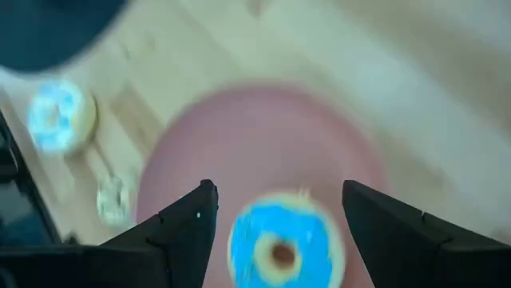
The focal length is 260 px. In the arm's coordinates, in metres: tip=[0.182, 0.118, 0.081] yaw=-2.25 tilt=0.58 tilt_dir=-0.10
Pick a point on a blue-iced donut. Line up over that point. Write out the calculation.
Blue-iced donut: pixel (283, 250)
Where the gripper would land: (311, 184)
Offset right in the picture: about -0.012 m
Offset up in the picture: about -0.039 m
Picture right, in the arm's axes = (cos(yaw), sin(yaw)) = (cos(-2.25), sin(-2.25)) = (-0.628, -0.778)
Picture up, in the arm's axes = (-sin(yaw), cos(yaw)) = (0.778, -0.628)
Move = offset right * picture right + offset up * picture up = -0.012 * (-0.628, -0.778) + (-0.039) * (0.778, -0.628) = (-0.023, 0.034) m
Target = tip + move = (0.182, 0.118) + (-0.023, 0.034) = (0.159, 0.152) m
Length of the move = sqrt((-0.023)^2 + 0.034^2) = 0.041 m
Lined up before moving (within 0.02 m)? 0.041 >= 0.02, so no
